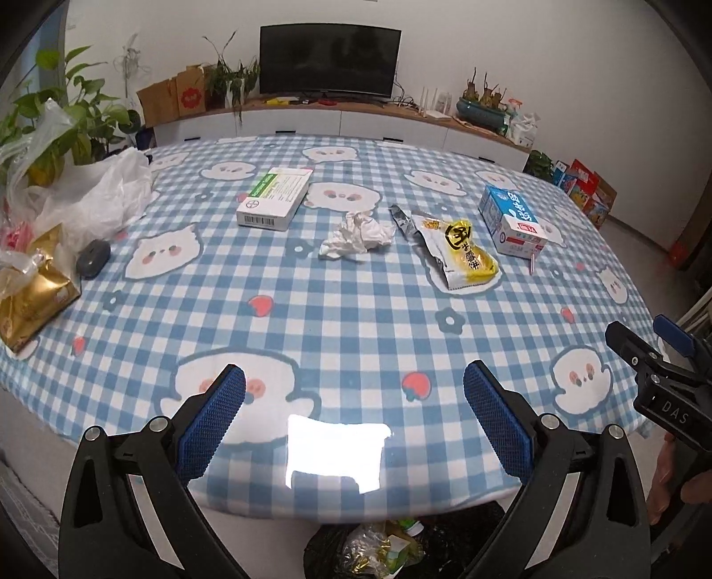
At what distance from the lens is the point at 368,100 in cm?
127.7

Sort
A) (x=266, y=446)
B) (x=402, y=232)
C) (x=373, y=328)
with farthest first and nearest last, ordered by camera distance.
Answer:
(x=402, y=232), (x=373, y=328), (x=266, y=446)

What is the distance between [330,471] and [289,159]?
0.45m

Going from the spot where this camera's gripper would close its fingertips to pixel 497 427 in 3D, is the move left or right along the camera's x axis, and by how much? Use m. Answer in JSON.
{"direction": "right", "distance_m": 0.050}

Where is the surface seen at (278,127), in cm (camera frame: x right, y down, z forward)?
(-39.3, -87.0, 121.6)

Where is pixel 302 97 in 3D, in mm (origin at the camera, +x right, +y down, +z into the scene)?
(-278, -1067, 1208)

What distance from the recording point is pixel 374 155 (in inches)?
18.14

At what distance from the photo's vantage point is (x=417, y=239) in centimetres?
30.9

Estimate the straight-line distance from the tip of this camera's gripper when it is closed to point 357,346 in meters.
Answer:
0.08

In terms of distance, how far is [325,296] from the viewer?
0.24 m

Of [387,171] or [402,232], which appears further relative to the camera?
[387,171]

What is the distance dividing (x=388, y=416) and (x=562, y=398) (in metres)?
0.18

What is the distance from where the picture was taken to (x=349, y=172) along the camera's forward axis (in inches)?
15.90

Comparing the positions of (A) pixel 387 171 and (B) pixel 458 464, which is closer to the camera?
(B) pixel 458 464

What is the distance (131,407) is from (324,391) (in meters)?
0.16

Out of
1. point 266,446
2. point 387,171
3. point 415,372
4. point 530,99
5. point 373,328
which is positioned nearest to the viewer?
point 266,446

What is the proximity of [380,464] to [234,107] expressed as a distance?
1605mm

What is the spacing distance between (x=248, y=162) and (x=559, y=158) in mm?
2231

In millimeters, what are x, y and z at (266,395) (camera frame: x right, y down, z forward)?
(-62, 74, 179)

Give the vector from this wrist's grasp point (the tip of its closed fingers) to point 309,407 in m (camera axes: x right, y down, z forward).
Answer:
(-0.031, 0.046, 0.048)

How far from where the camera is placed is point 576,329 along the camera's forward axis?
247 millimetres

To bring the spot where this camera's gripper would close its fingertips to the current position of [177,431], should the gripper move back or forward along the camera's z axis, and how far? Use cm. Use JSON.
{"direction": "back", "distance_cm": 6.8}

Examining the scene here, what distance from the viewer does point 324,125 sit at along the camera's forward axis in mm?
1228

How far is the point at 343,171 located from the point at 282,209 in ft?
0.54

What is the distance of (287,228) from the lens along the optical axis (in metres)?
0.30

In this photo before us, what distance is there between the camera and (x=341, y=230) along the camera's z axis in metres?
0.27

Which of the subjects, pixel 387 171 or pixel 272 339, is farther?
pixel 387 171
